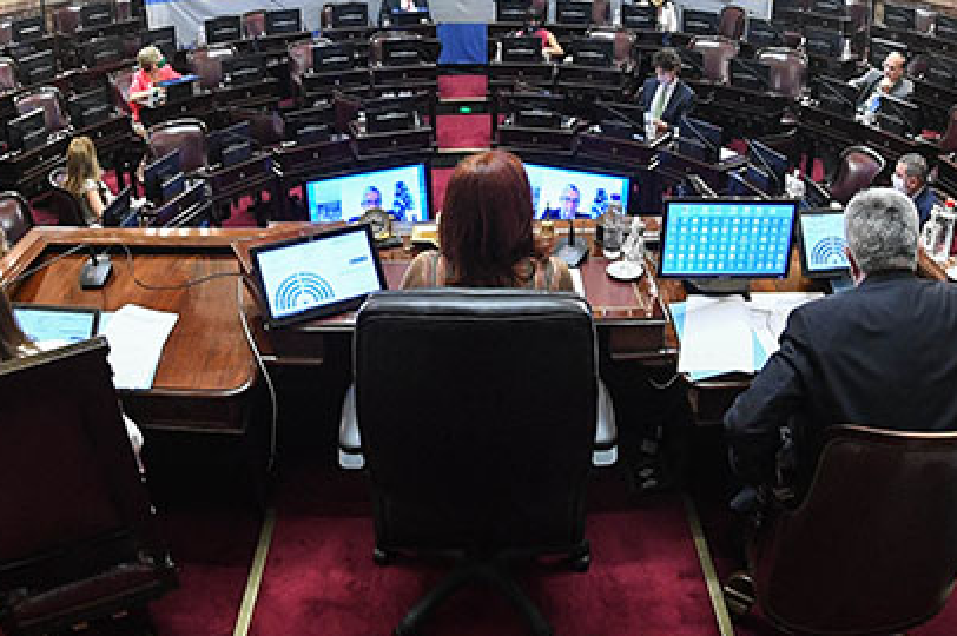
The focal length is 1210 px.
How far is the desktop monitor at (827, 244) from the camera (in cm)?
463.7
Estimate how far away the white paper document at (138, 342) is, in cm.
404.7
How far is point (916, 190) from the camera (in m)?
6.02
